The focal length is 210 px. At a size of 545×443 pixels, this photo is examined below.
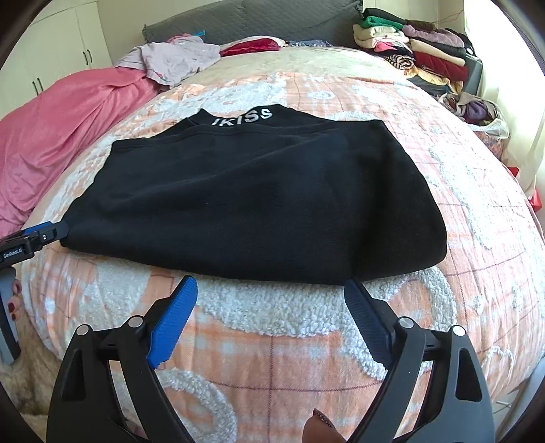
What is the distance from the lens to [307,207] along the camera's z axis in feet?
0.521

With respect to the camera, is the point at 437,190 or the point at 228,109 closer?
the point at 437,190

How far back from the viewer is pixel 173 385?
10.7 centimetres

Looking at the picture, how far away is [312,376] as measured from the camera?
0.108 metres

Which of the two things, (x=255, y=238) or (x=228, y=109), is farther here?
(x=228, y=109)

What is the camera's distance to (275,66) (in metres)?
0.647

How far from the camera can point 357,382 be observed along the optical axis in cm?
10.1

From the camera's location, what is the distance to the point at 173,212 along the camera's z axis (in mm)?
173

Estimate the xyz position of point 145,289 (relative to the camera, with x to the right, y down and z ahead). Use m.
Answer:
(-0.107, 0.056, 0.149)

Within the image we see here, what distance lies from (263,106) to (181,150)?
144mm

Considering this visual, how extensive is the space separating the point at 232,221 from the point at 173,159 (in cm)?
12.9

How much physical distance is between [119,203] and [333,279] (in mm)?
220

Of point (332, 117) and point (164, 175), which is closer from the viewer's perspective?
point (164, 175)

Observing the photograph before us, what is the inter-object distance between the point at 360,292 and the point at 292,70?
730 mm

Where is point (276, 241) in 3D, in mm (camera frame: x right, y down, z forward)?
(4, 13, 153)

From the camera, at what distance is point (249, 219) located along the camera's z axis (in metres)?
0.162

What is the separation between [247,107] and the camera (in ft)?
1.168

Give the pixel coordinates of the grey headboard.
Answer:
(272, 24)
